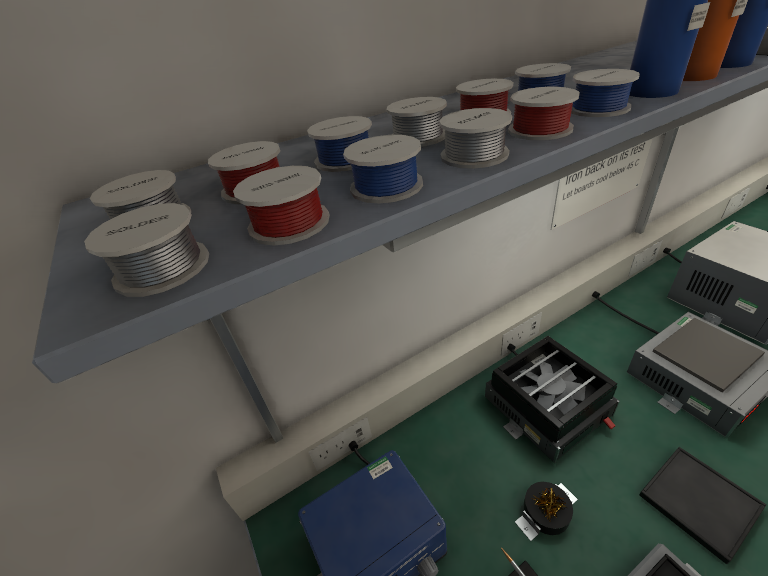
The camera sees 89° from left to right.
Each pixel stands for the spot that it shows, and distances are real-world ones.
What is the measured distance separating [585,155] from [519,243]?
0.45 m

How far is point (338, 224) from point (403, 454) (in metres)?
0.58

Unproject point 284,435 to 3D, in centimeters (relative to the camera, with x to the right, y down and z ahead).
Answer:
(-17.4, 25.8, 68.4)

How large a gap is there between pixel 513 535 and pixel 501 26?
2.444ft

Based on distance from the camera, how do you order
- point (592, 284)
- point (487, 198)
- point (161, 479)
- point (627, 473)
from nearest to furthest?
1. point (487, 198)
2. point (161, 479)
3. point (627, 473)
4. point (592, 284)

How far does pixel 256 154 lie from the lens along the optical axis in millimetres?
322

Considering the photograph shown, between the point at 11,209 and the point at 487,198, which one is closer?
the point at 487,198

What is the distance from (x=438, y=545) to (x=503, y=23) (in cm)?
73.1

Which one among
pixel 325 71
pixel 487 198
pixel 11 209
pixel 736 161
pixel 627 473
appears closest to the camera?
pixel 487 198

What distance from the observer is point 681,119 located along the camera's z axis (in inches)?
16.89

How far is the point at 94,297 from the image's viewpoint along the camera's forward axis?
240mm

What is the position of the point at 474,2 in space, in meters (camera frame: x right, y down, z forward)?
(0.116, -0.365, 0.499)

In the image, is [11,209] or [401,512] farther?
[401,512]

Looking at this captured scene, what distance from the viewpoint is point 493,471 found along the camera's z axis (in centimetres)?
68.3

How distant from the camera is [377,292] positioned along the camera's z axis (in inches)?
25.84

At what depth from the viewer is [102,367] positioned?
0.47 m

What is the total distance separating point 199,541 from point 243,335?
0.46 metres

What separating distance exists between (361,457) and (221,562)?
1.277ft

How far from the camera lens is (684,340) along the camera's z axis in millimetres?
758

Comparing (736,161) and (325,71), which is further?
(736,161)

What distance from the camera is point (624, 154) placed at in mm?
842

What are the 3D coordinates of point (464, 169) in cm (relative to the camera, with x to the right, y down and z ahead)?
(6.8, -10.0, 32.8)

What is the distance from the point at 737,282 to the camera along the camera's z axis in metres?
0.82
